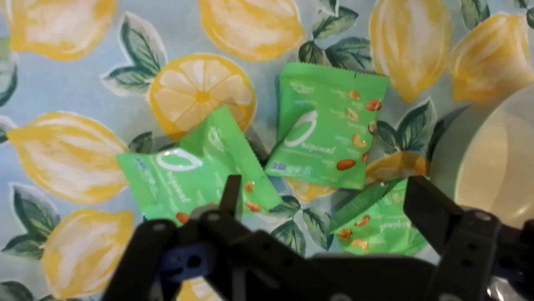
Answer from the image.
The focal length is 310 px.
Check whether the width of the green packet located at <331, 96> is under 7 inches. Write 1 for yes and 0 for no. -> 1
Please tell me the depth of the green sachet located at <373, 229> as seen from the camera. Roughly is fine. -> 9 inches.
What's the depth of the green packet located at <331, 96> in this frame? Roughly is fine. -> 9 inches.
